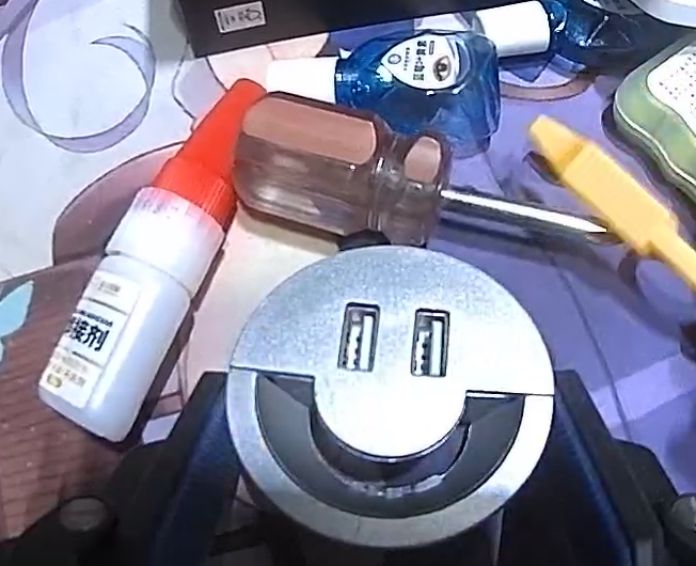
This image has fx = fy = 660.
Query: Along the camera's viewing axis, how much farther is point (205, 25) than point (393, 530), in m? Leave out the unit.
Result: 0.060
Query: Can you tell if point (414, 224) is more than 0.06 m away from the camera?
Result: yes
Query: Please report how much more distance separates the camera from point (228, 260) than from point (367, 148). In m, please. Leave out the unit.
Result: 0.020
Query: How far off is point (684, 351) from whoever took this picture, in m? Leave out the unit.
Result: 0.134
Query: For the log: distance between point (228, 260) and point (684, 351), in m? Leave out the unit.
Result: 0.106
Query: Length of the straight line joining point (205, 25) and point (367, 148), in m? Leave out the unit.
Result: 0.065
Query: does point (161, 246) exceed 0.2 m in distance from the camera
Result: no
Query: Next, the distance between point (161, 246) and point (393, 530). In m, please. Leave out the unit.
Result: 0.071
